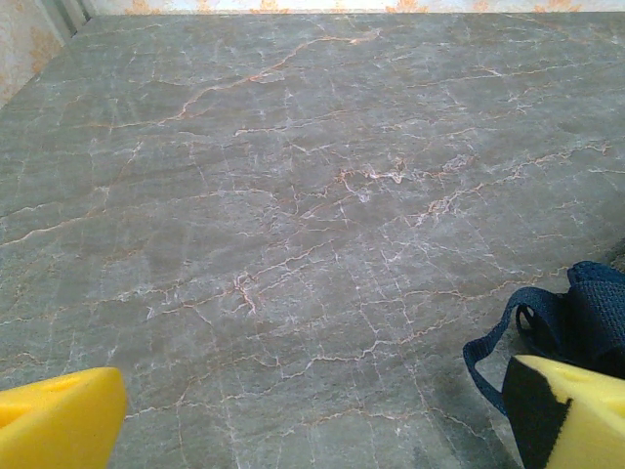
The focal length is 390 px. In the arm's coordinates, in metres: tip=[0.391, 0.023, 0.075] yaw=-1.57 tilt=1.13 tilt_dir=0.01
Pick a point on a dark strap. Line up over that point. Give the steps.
Dark strap: at (532, 327)
Where the gripper would land: (317, 435)
Error right in the picture ≈ 0.092 m
Error up in the picture ≈ 0.040 m
Picture right, in the arm's axes = (cos(yaw), sin(yaw)) = (cos(-1.57), sin(-1.57)) = (0.001, -1.000)
Picture up, in the arm's axes = (-sin(yaw), cos(yaw)) = (1.000, 0.001)
Move = error right × picture right + error up × picture up = 0.092 × (0.001, -1.000) + 0.040 × (1.000, 0.001) = (0.040, -0.092) m
New position = tip + move = (0.391, 0.023) + (0.040, -0.092) = (0.431, -0.069) m
Distance to move = √(0.040² + (-0.092)²) = 0.100 m
Lined up before moving (within 0.02 m)? 0.100 ≥ 0.02, so no
